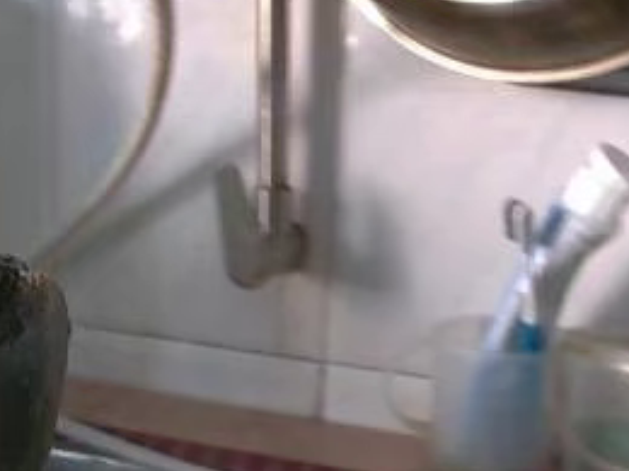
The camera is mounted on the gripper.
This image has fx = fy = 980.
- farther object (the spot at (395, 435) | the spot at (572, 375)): the spot at (395, 435)
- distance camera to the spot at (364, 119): 21.9 inches
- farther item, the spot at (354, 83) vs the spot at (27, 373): the spot at (354, 83)
